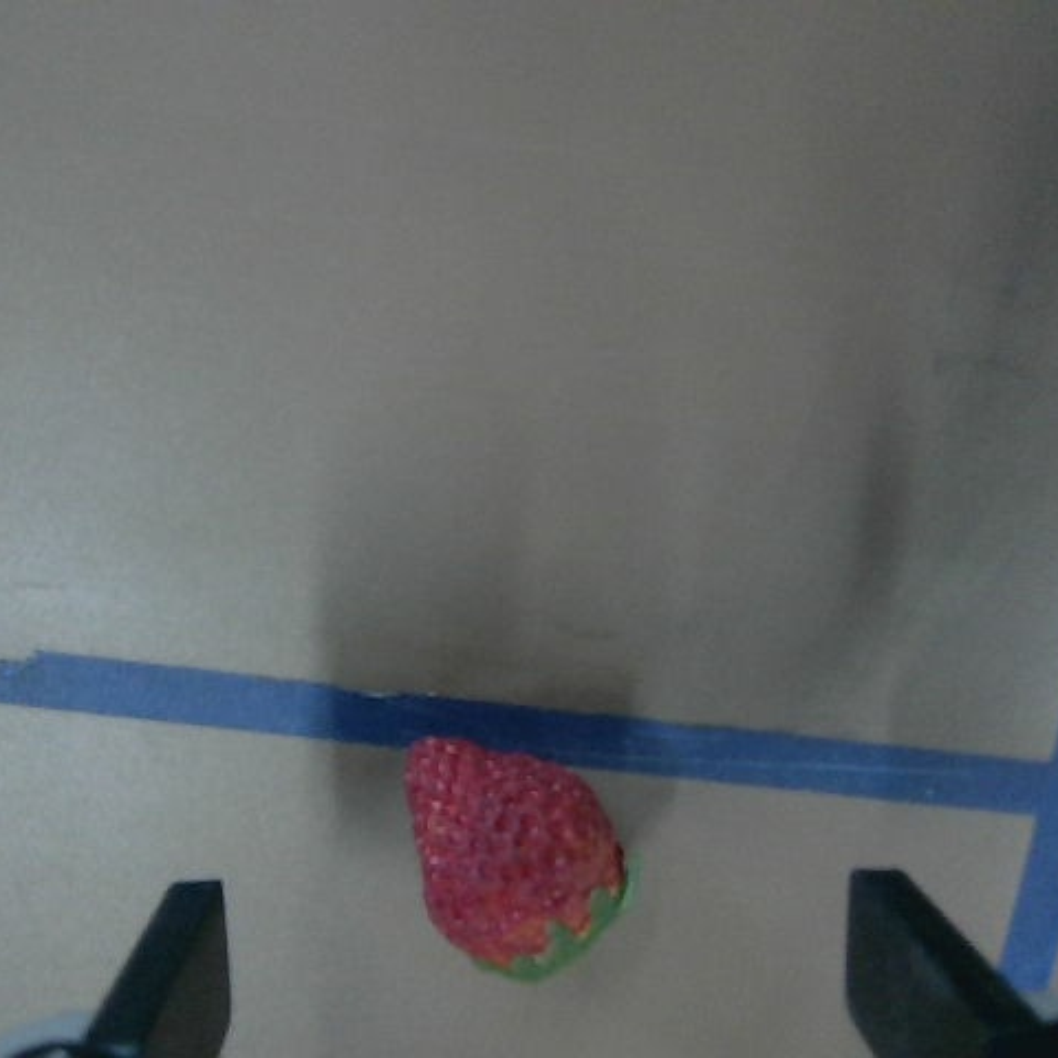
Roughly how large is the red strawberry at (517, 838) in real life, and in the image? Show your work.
True span ≈ 3.2 cm
Edge pixels: (502, 754), (542, 978)
Span in pixels = sqrt((542 - 502)^2 + (978 - 754)^2) = 228 px
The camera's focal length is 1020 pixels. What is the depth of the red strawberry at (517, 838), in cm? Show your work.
Distance from the camera = focal length * true span / span in pixels = 1020 * 3.2 / 228 = 14.3 cm
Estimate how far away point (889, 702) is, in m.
0.169
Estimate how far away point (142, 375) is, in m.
0.158
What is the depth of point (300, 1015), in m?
0.180
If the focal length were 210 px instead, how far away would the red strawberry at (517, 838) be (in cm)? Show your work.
Distance from the camera = focal length * true span / span in pixels = 210 * 3.2 / 228 = 2.9 cm
